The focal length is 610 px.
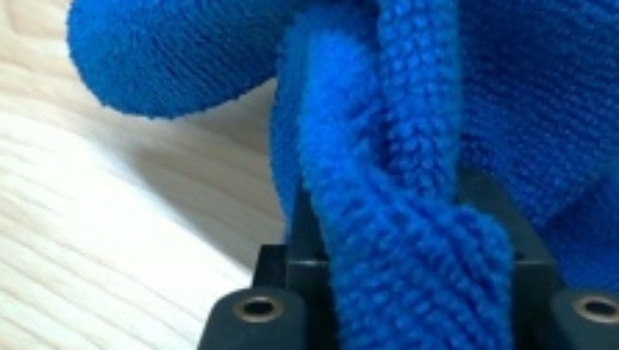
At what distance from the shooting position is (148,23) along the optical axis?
0.119 metres

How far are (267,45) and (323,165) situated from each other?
4.6 cm

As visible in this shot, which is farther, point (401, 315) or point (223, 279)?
point (223, 279)

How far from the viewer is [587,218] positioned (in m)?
0.118

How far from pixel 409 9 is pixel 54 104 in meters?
0.130

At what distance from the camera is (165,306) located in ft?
0.464

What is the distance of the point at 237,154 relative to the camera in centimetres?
16.3

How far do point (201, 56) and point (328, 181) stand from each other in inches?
2.32

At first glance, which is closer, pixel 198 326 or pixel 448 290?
pixel 448 290

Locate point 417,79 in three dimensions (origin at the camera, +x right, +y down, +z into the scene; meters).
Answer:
(0.015, -0.013, 0.081)

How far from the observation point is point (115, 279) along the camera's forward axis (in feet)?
0.479

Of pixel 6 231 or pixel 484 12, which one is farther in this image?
pixel 6 231

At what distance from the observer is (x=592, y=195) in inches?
4.57

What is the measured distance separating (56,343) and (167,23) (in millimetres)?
76

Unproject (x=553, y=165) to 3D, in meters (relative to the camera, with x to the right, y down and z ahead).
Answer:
(0.044, -0.002, 0.105)

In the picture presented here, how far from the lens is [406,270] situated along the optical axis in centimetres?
6.9

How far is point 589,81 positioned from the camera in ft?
0.312
